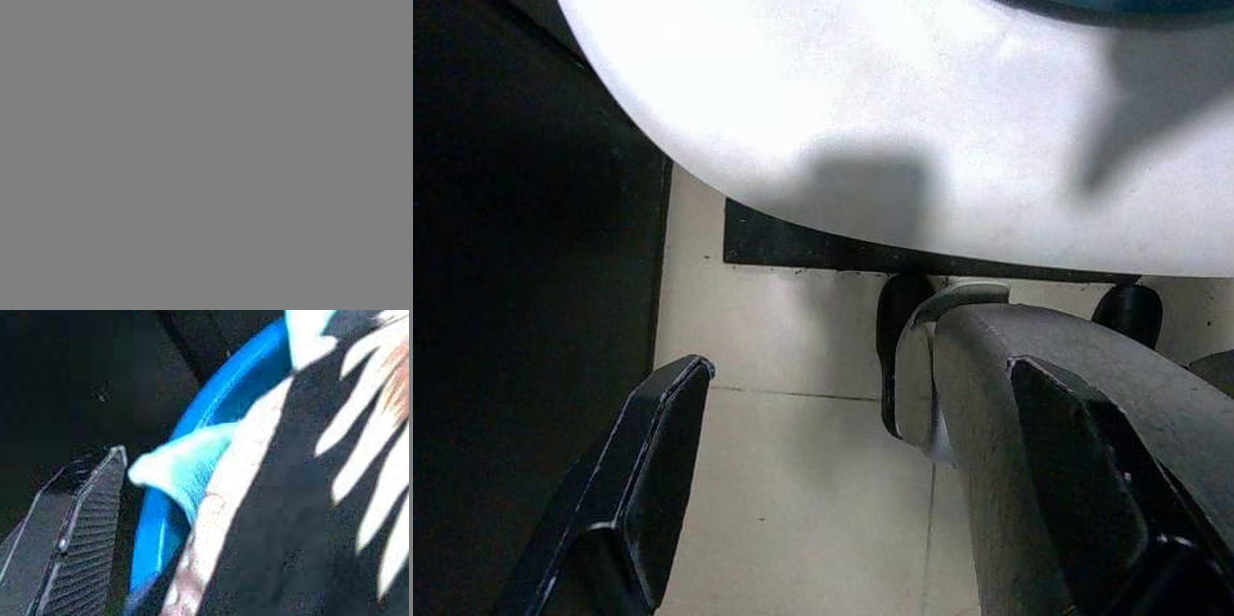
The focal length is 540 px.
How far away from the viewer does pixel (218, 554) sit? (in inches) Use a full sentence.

Pixel (218, 554) appears at a camera distance of 5.8 inches.

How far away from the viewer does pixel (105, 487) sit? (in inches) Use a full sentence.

Pixel (105, 487) appears at a camera distance of 4.1 inches.

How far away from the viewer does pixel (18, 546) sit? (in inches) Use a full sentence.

Pixel (18, 546) appears at a camera distance of 3.3 inches.

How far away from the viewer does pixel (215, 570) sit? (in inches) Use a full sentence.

Pixel (215, 570) appears at a camera distance of 5.7 inches.

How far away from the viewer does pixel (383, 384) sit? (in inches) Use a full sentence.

Pixel (383, 384) appears at a camera distance of 5.7 inches.

